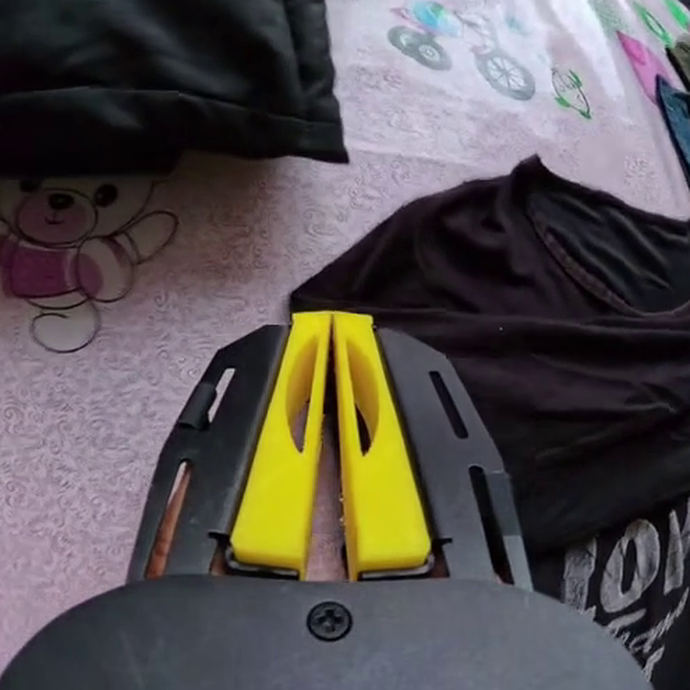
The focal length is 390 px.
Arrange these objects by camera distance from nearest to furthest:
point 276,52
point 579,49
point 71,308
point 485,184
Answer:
point 276,52
point 71,308
point 485,184
point 579,49

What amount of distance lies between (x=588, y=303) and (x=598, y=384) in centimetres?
6.2

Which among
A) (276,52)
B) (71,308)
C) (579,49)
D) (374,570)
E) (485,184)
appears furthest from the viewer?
(579,49)

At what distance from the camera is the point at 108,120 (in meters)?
0.125

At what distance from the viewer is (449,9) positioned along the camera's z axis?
0.279 meters

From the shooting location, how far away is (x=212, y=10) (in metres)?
0.129

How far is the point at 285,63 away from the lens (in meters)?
0.149

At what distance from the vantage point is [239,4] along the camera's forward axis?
13.2 centimetres

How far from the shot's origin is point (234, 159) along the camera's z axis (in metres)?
0.214

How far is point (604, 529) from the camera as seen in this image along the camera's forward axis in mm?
260

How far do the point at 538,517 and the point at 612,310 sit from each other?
0.171 m

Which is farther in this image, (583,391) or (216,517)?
(583,391)

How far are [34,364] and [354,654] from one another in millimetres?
220

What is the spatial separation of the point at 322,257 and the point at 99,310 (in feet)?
0.427

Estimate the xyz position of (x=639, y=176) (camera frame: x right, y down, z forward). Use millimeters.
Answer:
(309, -168, 318)

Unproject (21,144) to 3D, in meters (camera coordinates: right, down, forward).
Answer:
(-0.153, -0.094, 0.130)

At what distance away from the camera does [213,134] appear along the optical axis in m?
0.151

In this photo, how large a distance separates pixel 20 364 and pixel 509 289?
1.010 ft

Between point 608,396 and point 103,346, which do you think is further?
point 608,396

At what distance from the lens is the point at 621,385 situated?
271mm

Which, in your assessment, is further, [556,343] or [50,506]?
[556,343]

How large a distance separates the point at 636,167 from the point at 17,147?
50.8 centimetres

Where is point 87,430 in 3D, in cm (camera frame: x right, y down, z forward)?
(-13.8, 4.8, 18.1)
